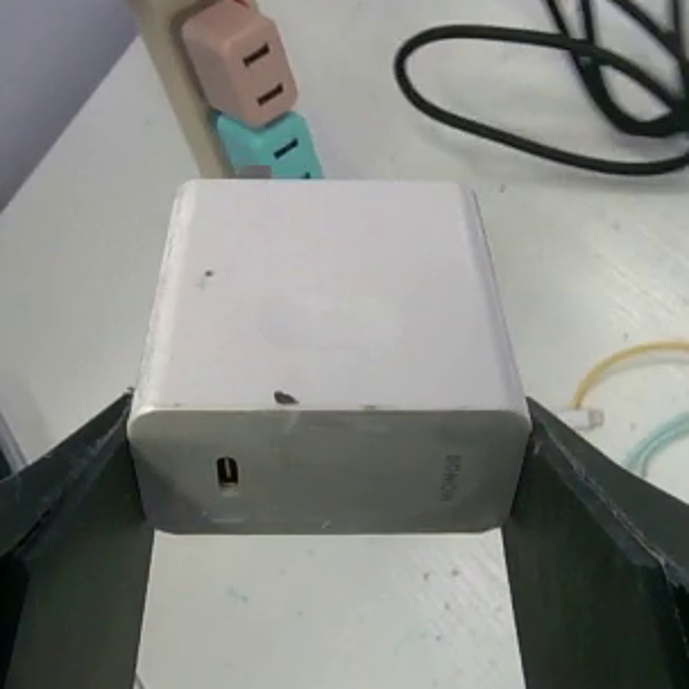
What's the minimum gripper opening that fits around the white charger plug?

5.2 cm wide.

